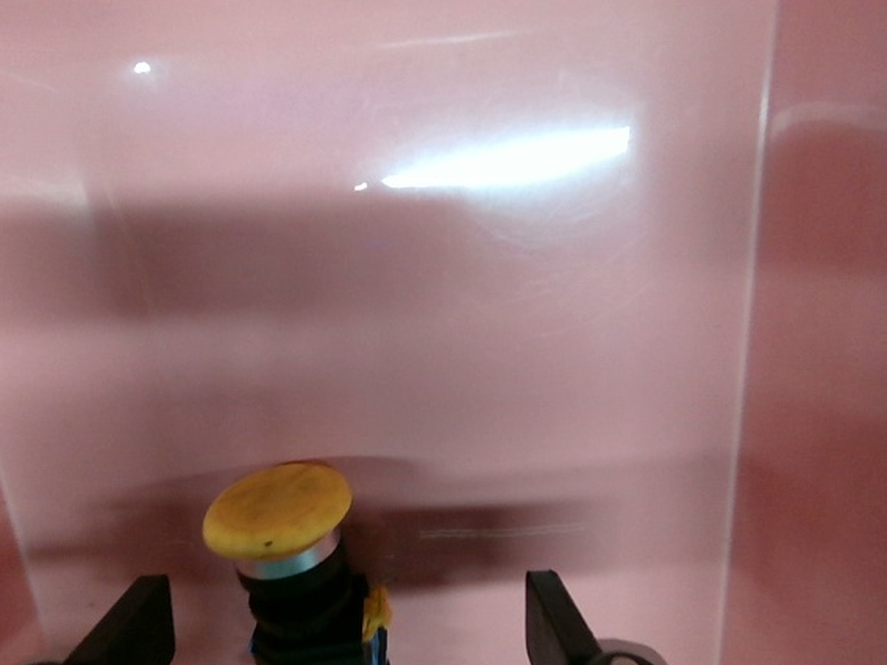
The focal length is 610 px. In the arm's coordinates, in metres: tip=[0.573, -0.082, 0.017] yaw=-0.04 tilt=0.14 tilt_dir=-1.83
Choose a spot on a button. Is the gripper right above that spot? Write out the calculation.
Button: pixel (303, 609)
Going straight down, the gripper lands at: (352, 587)
Offset right in the image ≈ -0.012 m
Offset up in the image ≈ 0.001 m
Image right, in the arm's axes = (cos(yaw), sin(yaw)) = (cos(-0.04), sin(-0.04)) = (0.999, -0.040)
Image up, in the arm's axes = (-sin(yaw), cos(yaw)) = (0.040, 0.999)
Move = offset right × image right + offset up × image up = -0.012 × (0.999, -0.040) + 0.001 × (0.040, 0.999) = (-0.012, 0.001) m
Target = tip + move = (0.573, -0.082) + (-0.012, 0.001) = (0.561, -0.081) m
Length of the move = √((-0.012)² + 0.001²) = 0.012 m
Lined up (within 0.02 m)? 0.012 < 0.02, so yes
